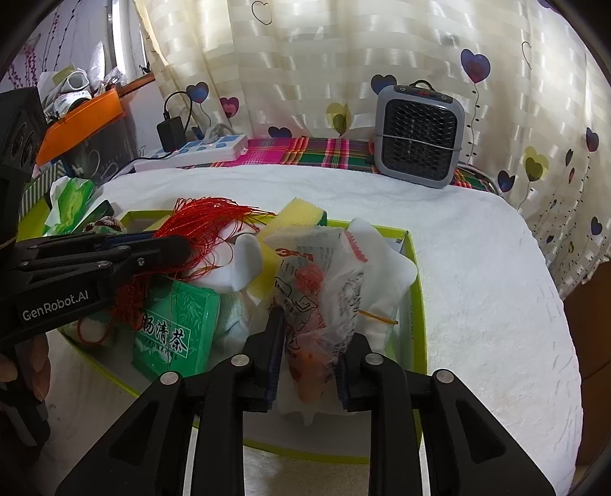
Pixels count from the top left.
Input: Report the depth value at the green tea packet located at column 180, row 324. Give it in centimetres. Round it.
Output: Approx. 12 centimetres
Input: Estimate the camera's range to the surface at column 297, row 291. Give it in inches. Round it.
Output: Approx. 4 inches
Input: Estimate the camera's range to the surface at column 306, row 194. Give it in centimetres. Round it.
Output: Approx. 26 centimetres
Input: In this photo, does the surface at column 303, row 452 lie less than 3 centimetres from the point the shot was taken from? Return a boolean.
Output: False
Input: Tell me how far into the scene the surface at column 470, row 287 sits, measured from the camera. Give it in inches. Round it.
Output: Approx. 6 inches
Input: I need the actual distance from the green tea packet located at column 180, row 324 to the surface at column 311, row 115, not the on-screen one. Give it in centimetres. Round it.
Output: Approx. 41 centimetres
